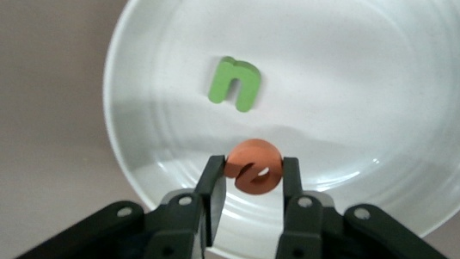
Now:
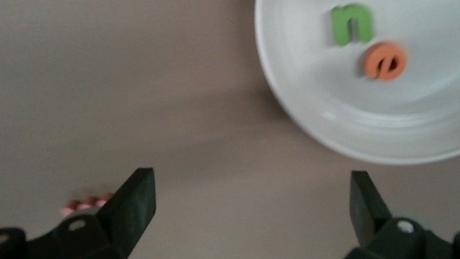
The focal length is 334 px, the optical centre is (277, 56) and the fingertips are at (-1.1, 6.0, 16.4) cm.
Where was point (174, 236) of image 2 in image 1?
out of view
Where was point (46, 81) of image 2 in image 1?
out of view
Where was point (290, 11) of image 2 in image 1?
[174, 36]
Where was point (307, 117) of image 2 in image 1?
[133, 155]
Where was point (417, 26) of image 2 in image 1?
[305, 119]
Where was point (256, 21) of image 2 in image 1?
[117, 29]
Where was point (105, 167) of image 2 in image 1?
out of view
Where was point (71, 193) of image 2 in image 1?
out of view
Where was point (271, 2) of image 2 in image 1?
[150, 16]
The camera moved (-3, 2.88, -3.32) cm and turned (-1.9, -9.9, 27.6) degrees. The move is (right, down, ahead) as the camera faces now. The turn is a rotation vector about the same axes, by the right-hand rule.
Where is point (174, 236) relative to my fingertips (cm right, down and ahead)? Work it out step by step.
Same point in image 1: out of view, so can't triangulate
Estimated depth ≈ 26.3 cm
Right of the camera ≈ -8.2 cm
Down from the camera ≈ 14.3 cm
Offset = (right, down, depth) - fingertips = (-8.2, 14.3, 26.3) - (-1.1, 6.0, 16.4) = (-7.1, 8.3, 9.9) cm
Is that point where the fingertips would close? no
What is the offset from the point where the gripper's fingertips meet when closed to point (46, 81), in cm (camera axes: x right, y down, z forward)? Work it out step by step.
Same point in image 1: out of view, so can't triangulate
Estimated depth ≈ 21.4 cm
Right of the camera ≈ -15.0 cm
Down from the camera ≈ 1.6 cm
Offset = (right, down, depth) - fingertips = (-15.0, 1.6, 21.4) - (-1.1, 6.0, 16.4) = (-13.9, -4.4, 5.0) cm
Is that point where the fingertips would close? no
